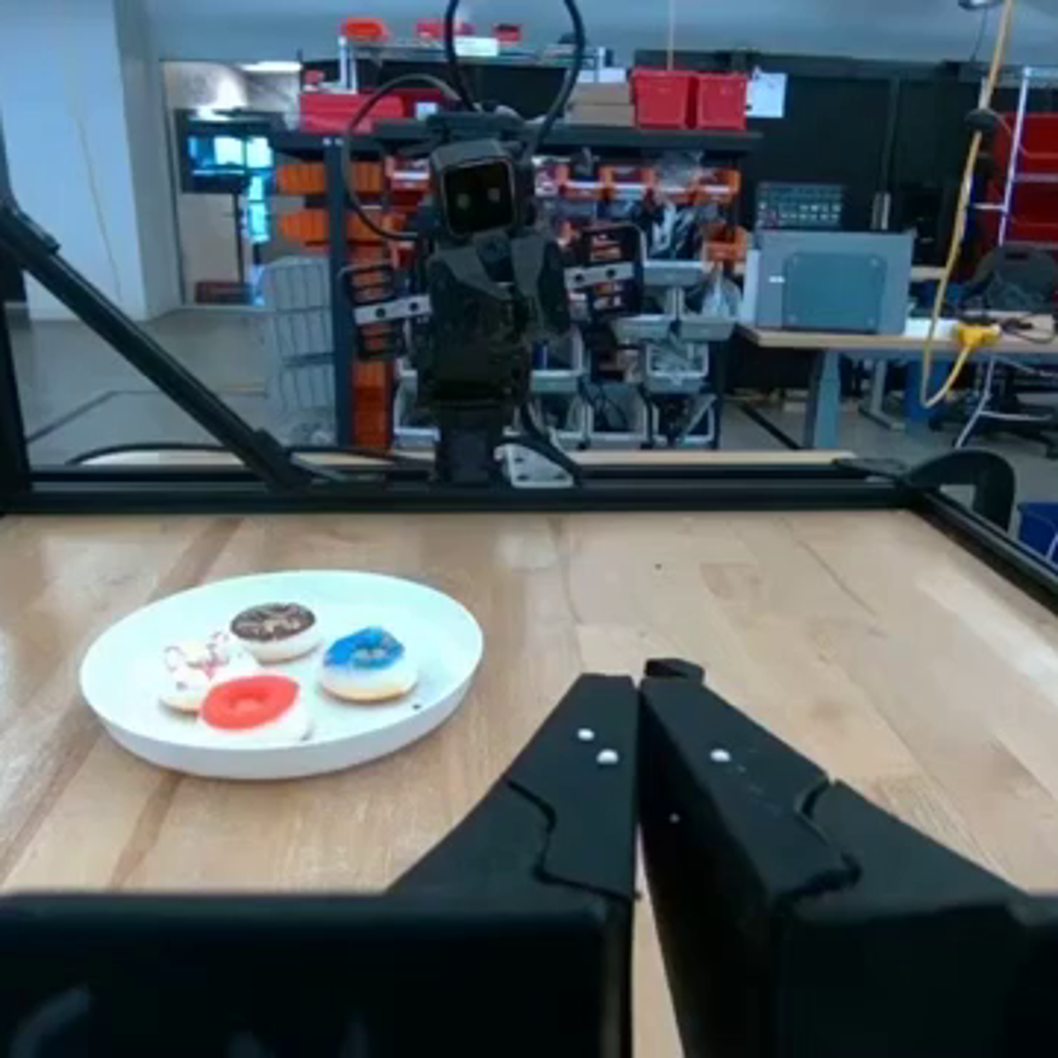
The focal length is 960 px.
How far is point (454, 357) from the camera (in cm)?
68.6
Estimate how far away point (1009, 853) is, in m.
0.361
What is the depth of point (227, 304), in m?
4.605
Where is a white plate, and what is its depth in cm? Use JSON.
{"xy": [354, 601], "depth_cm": 55.0}
